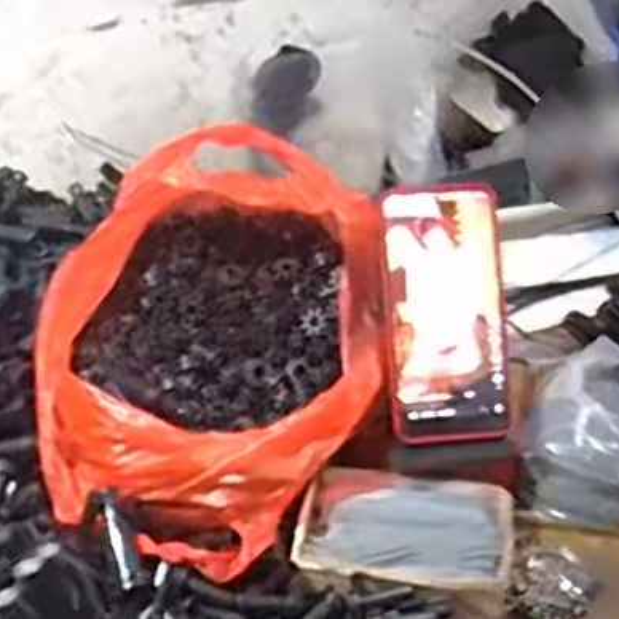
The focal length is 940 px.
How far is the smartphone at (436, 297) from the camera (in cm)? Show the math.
Edges: (435, 184), (454, 443)
Actual span parallel to the image plane ≈ 16.8 cm
Apparent span = √((454 − 435)² + (443 − 184)²) = 260 px
Depth = focal length × actual span / apparent span = 940 × 16.8 / 260 = 60.7 cm
